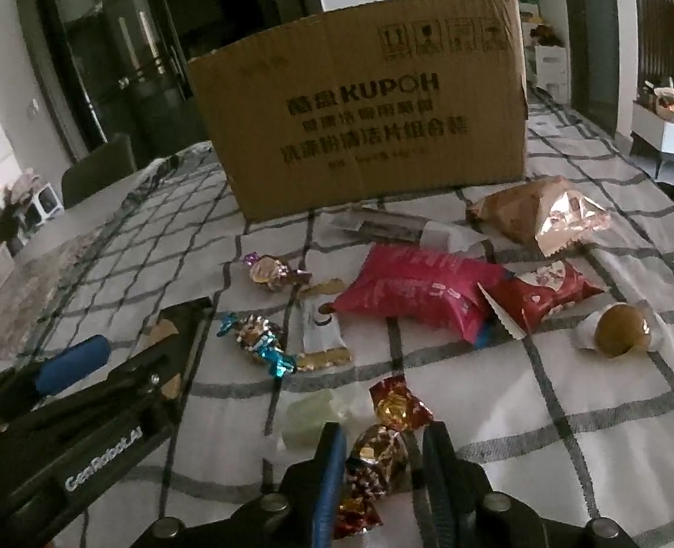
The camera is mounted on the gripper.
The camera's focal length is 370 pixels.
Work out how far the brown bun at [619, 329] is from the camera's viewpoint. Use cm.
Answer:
12.3 cm
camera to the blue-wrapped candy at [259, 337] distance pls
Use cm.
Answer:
17.6 cm
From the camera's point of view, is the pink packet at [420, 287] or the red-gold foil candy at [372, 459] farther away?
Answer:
The pink packet
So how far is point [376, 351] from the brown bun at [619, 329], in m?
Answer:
0.113 m
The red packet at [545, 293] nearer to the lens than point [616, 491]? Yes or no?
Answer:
No
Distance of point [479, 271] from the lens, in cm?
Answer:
17.2 cm
